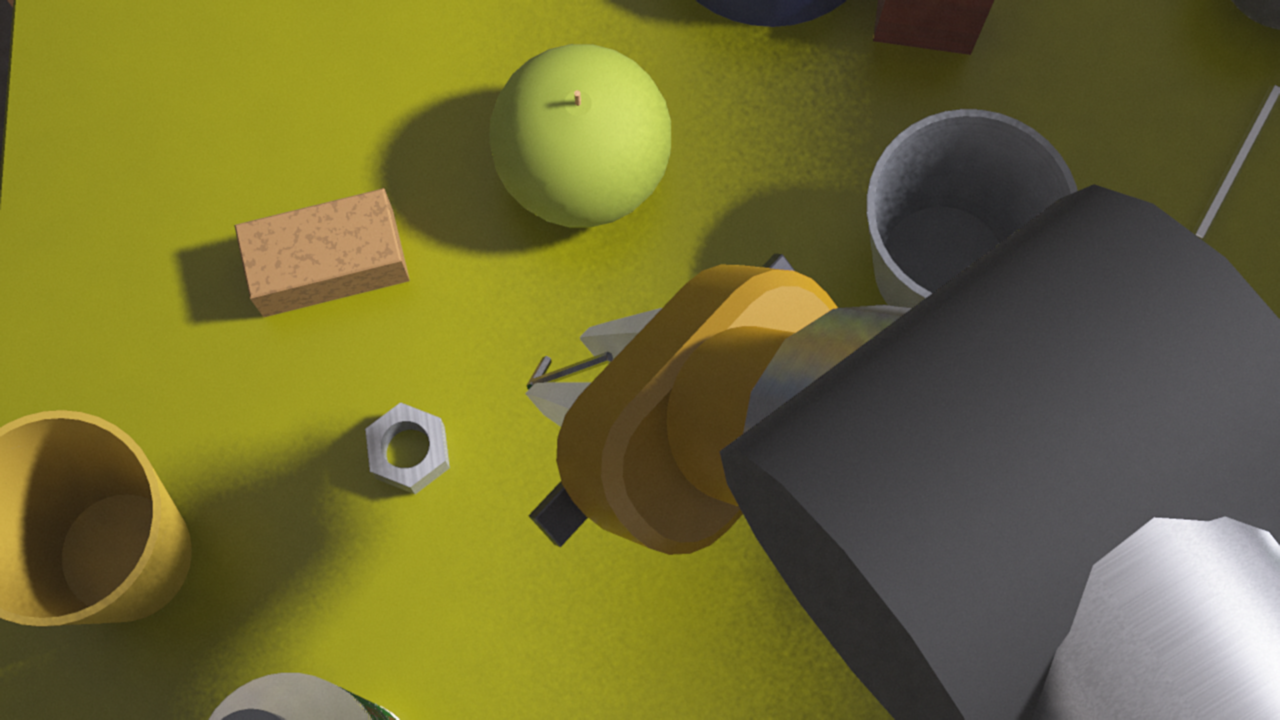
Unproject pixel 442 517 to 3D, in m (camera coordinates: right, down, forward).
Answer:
(-0.085, 0.068, 0.756)

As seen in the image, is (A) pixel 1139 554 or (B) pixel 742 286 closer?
(A) pixel 1139 554

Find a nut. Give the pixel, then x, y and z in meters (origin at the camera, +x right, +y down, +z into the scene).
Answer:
[398, 424], at (-0.103, 0.028, 0.753)

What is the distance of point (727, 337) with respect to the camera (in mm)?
535

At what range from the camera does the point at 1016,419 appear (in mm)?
387

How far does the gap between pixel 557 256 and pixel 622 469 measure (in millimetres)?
266

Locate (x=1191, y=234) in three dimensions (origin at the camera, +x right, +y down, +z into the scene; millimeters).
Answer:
(126, -29, 403)

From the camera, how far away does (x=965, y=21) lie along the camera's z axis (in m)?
0.781

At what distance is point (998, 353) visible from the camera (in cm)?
39.8

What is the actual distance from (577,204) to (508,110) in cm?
4.9

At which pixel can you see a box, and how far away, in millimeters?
(321, 253), 755 millimeters

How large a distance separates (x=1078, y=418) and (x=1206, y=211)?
43.7 cm

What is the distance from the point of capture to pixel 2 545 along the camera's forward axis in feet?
2.283

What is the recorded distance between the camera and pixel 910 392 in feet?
1.305

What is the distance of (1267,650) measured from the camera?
0.375 metres

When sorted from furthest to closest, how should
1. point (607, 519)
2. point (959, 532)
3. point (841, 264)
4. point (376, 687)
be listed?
point (841, 264) > point (376, 687) > point (607, 519) > point (959, 532)

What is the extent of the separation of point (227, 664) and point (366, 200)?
8.10 inches

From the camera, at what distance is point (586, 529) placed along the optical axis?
0.755 metres

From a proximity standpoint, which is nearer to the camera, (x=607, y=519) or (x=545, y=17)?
(x=607, y=519)
